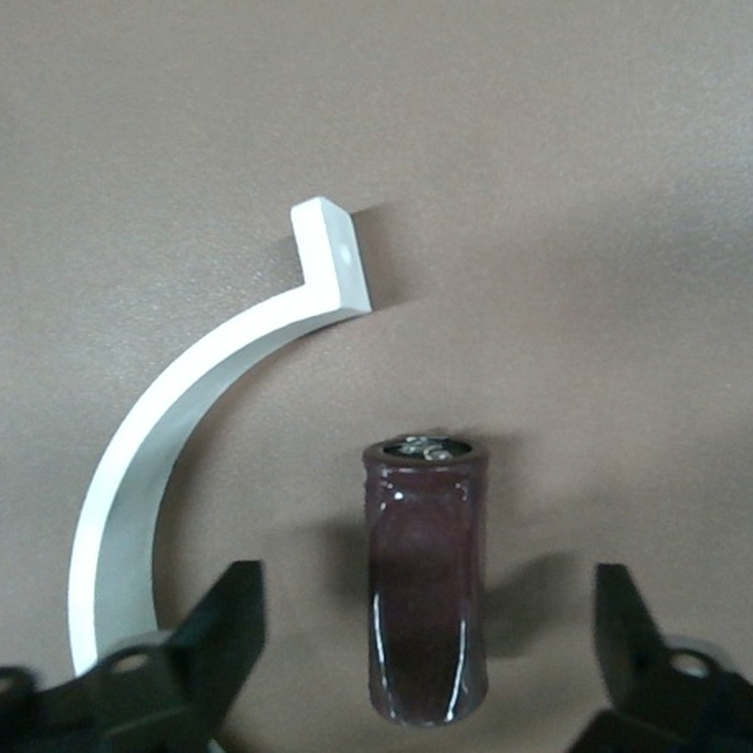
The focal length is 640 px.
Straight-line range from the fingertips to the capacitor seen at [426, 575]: 2.5 centimetres.
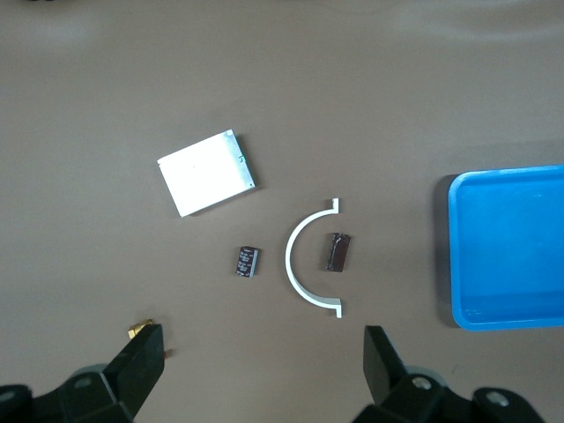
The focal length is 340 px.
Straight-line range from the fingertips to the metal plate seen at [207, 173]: 41.4 centimetres.
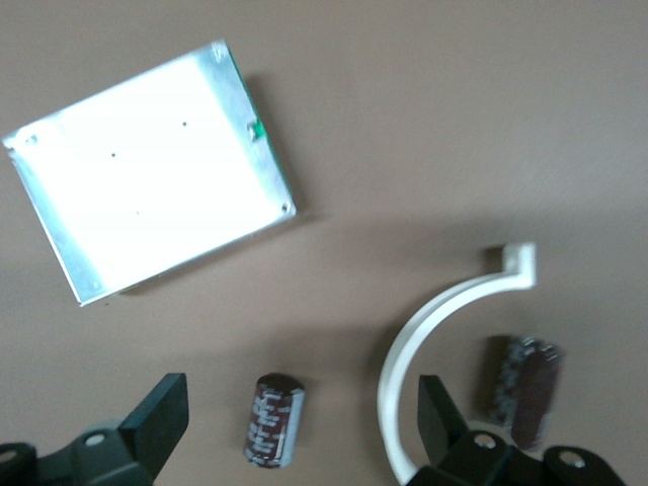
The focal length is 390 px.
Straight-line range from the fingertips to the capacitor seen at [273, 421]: 7.8 centimetres.
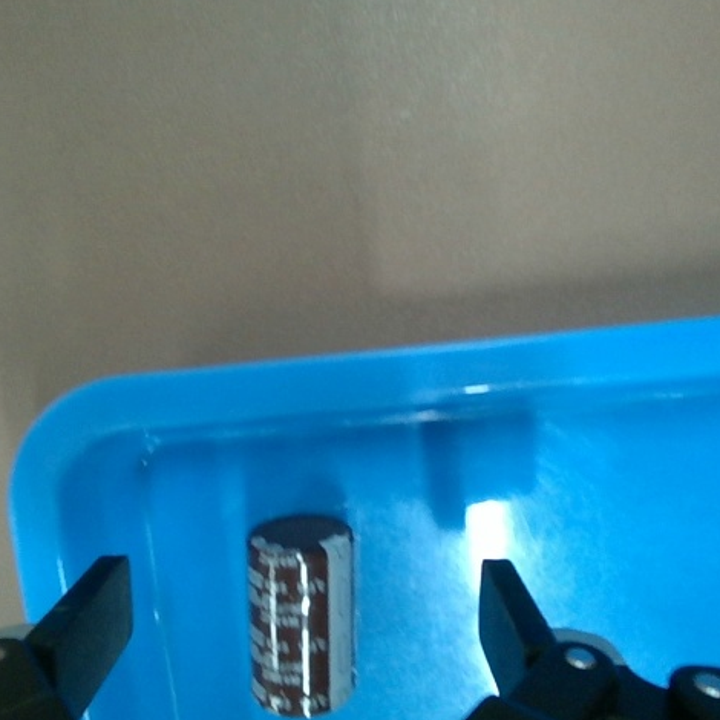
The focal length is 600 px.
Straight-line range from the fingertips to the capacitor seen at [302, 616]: 1.1 centimetres.
